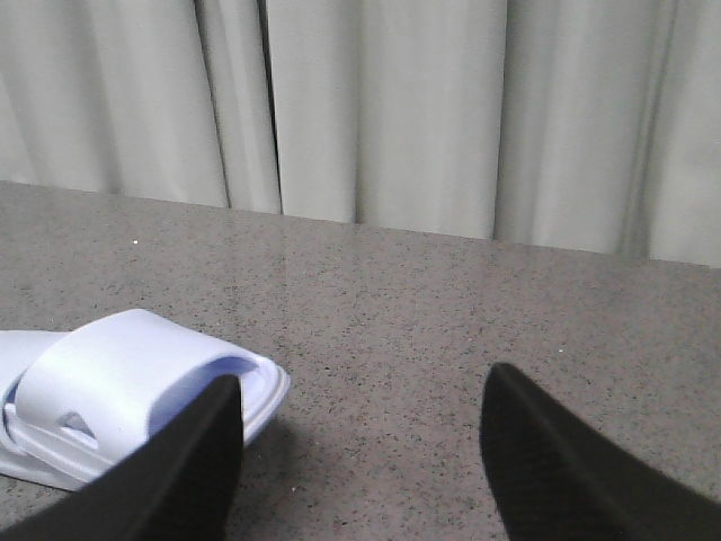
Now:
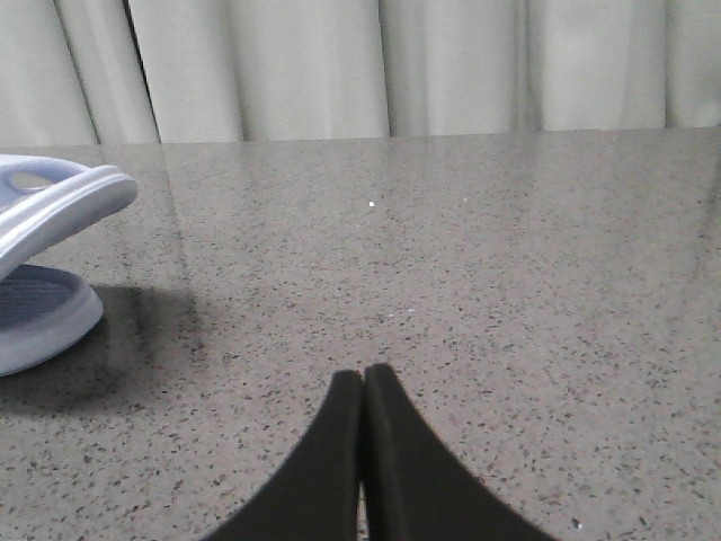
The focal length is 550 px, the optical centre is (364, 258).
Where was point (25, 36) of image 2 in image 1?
[181, 112]
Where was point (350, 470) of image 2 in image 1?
on the gripper
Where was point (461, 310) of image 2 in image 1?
hidden
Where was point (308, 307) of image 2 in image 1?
[406, 472]
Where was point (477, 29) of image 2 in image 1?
[594, 157]
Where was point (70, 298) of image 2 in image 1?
hidden
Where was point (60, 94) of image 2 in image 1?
[203, 162]
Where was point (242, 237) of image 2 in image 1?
[352, 363]
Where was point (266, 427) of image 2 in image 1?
out of view
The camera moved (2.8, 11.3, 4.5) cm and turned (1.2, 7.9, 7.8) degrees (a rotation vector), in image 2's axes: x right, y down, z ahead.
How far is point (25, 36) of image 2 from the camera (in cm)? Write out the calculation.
In image 1: (181, 112)
Lens distortion: small
Corrected for the turn = (181, 112) rotated by (-1.2, -7.9, -7.8) degrees = (75, 149)
Disparity in y = 149 - 36 = 113 px
Pixels from centre = 149 - 258 = -109 px
Depth = (focal length × move down - pixels from centre × move ahead) / disparity = (550 × 11.3 - (-109) × 4.5) / 113 = (6215 - (-490.5)) / 113 = 6705.5 / 113 = 59.3 cm
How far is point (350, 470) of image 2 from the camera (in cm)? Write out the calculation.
In image 1: it moves with the camera, so can't triangulate
Depth by eye ≈ 7.7 cm
